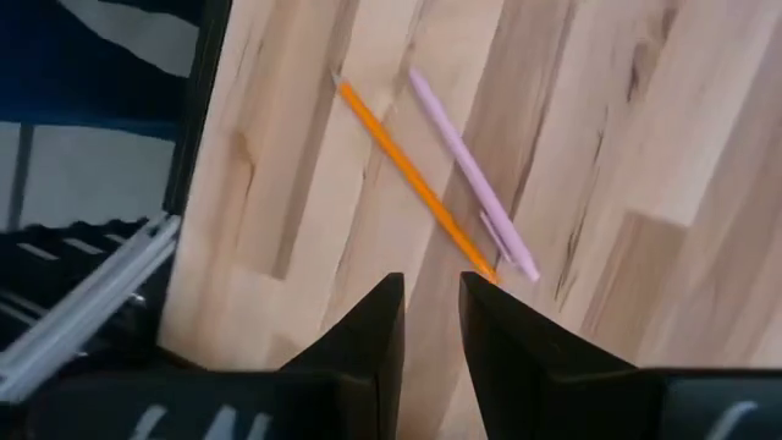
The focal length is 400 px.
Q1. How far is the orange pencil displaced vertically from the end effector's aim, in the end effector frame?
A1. 4.2 cm up

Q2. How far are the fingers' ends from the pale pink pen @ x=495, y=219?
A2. approx. 13.5 cm

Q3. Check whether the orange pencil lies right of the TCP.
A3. nope

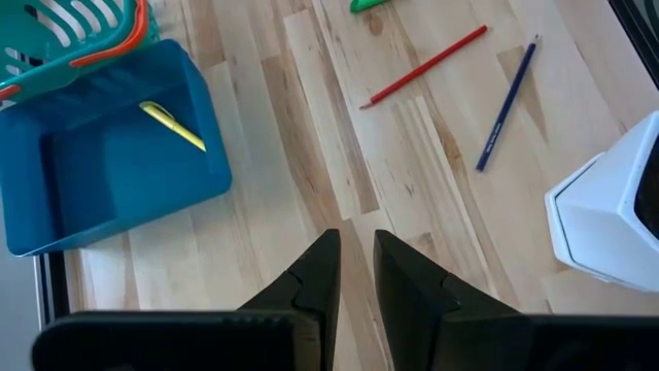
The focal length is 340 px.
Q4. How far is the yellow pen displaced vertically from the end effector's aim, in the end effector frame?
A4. 0.6 cm up

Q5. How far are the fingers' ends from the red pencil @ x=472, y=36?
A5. approx. 38.4 cm

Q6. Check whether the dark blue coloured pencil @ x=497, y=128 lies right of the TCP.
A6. yep

